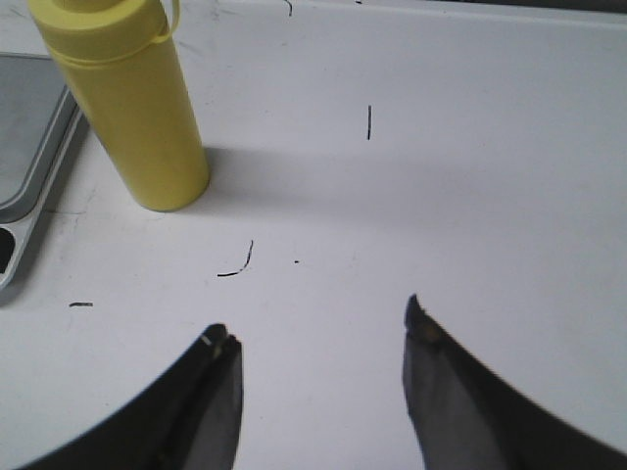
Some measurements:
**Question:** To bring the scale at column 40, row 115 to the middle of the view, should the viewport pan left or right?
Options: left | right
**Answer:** left

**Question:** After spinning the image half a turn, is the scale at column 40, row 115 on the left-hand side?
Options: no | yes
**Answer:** no

